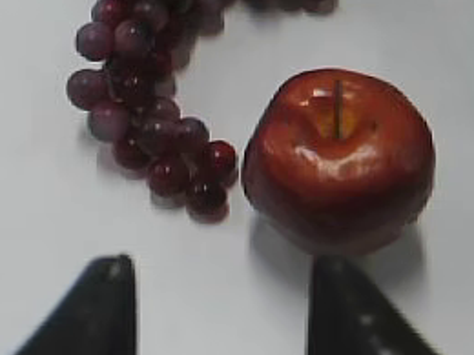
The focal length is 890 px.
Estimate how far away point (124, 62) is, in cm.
40.8
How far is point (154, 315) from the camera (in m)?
0.36
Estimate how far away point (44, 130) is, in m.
0.43
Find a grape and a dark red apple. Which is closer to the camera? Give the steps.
Grape: pixel (192, 8), depth ≈ 46.4 cm
Dark red apple: pixel (341, 157), depth ≈ 32.4 cm
Compare the depths: 32.4 < 46.4
Closer to the camera: dark red apple
